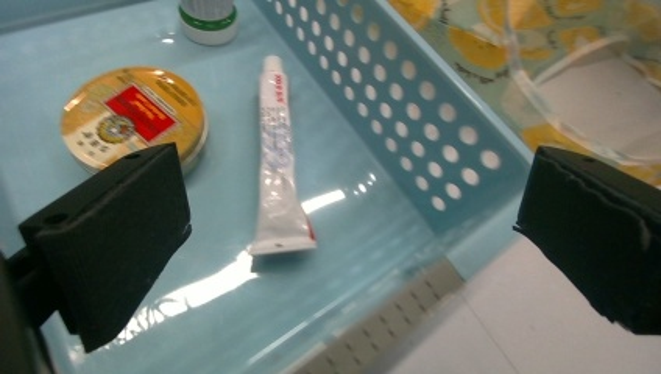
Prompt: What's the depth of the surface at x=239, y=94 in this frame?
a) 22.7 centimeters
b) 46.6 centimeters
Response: a)

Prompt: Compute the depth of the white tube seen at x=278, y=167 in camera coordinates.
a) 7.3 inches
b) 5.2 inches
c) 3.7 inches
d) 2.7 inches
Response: a)

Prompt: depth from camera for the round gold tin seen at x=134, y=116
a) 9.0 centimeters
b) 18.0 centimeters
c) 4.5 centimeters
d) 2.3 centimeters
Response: b)

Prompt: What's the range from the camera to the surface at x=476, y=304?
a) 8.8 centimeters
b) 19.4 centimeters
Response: b)

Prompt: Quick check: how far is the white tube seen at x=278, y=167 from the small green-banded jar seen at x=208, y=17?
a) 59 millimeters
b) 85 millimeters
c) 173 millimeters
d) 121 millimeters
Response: d)

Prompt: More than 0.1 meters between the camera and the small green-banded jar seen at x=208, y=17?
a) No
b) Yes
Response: b)

